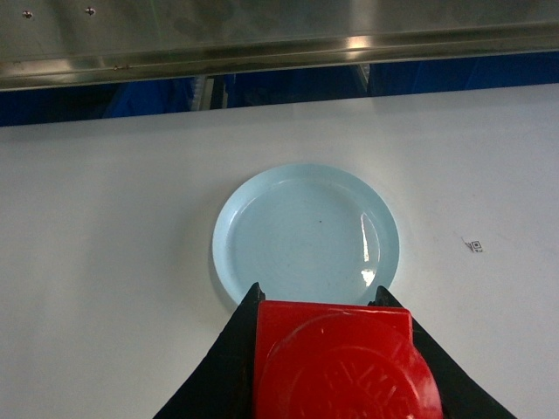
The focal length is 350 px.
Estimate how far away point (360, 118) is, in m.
0.456
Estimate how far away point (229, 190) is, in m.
0.399
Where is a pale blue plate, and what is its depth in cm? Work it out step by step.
Position in the image: (306, 231)
Endpoints: (213, 234), (397, 234)
Size in the image = 397 - 213 = 184 px
Real size ≈ 18.5 cm
Distance = focal length * real size / size in the image = 350 * 18.5 / 184 = 35.2 cm
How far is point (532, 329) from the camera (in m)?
0.314
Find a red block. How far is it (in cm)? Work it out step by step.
Position in the image: (341, 363)
Endpoints: (254, 359), (424, 359)
Size in the image = 424 - 254 = 170 px
Real size ≈ 3.1 cm
Distance = focal length * real size / size in the image = 350 * 3.1 / 170 = 6.4 cm
